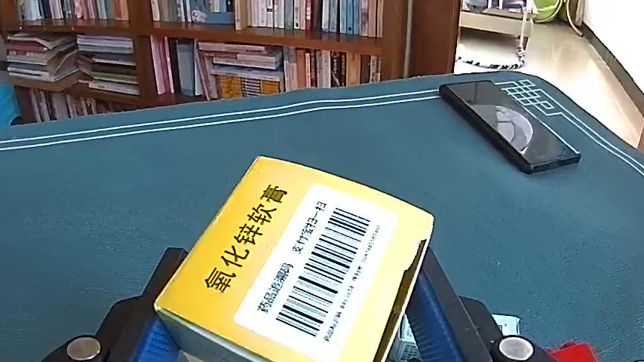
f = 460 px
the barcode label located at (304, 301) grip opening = 0.8 inches
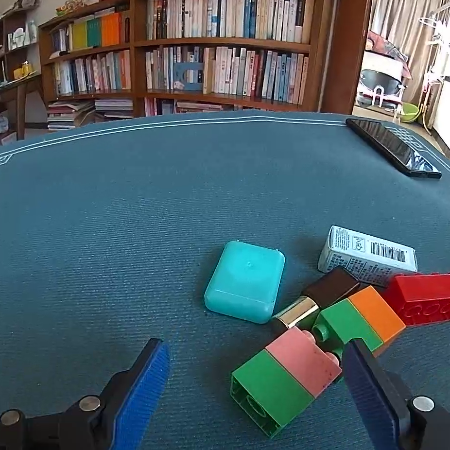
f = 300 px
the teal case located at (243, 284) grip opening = 1.5 inches
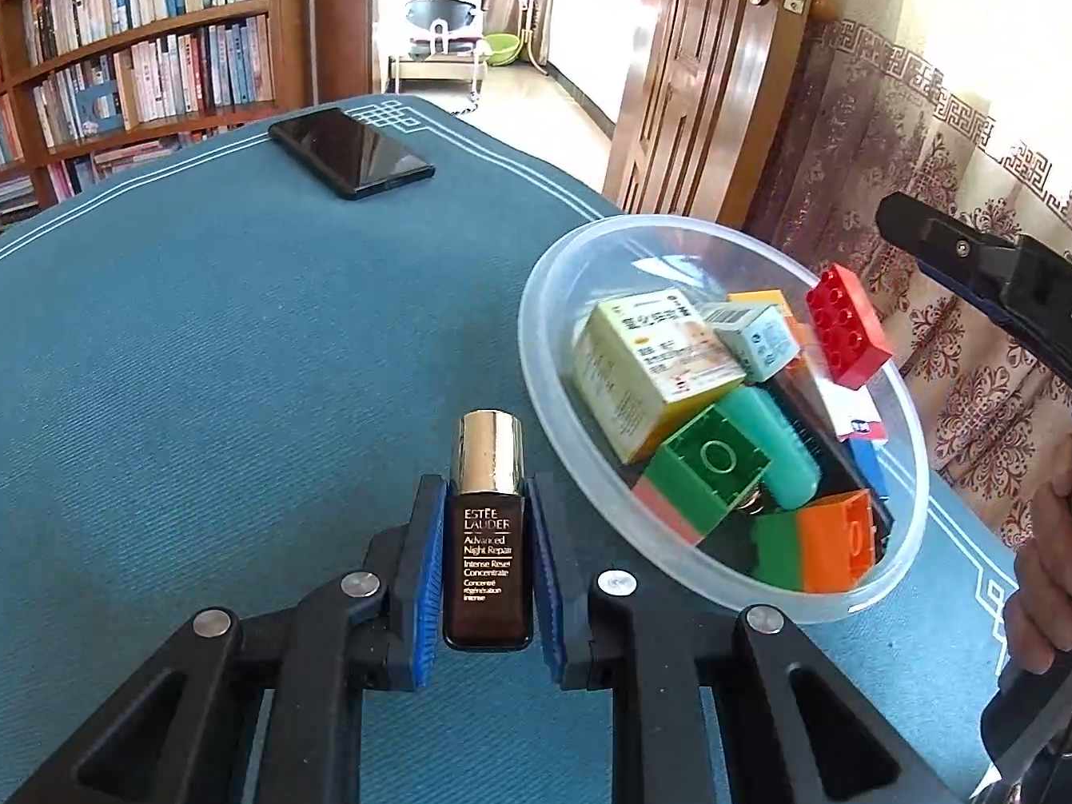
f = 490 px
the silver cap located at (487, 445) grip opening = 0.6 inches
